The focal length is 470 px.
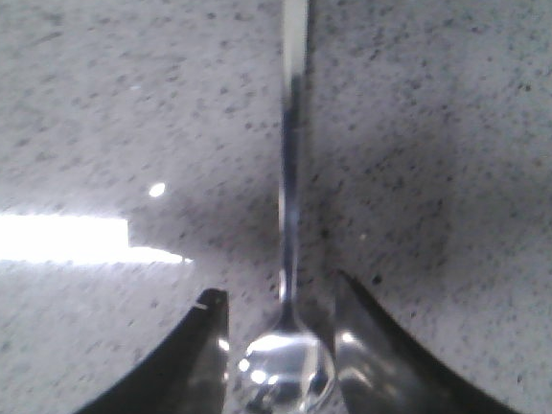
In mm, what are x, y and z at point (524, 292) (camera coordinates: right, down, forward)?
(97, 33, 187)

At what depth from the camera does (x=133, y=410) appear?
0.067 meters

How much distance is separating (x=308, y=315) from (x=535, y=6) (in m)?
0.141

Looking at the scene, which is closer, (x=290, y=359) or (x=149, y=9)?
(x=149, y=9)

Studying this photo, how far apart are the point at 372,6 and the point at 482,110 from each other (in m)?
0.056

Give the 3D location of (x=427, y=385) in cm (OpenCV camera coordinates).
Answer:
(2.3, 2.7, 7.3)

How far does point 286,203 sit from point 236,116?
0.120ft

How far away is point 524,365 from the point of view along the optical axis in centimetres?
19.2

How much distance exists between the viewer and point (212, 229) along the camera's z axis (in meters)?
0.175

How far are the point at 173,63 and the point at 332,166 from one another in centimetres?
6.7

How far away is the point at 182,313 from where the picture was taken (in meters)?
0.179

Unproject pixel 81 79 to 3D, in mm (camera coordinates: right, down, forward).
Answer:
(-67, -44, 164)

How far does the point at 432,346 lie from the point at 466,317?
1.7 centimetres

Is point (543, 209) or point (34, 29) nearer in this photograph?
point (34, 29)

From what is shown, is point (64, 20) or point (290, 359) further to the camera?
point (290, 359)

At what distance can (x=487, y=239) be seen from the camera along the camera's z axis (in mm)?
183

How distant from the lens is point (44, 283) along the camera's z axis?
17.4cm

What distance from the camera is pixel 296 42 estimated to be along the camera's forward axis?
16.7cm

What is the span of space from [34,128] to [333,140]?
106mm

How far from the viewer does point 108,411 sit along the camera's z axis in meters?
0.067

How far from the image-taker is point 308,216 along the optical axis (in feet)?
0.578
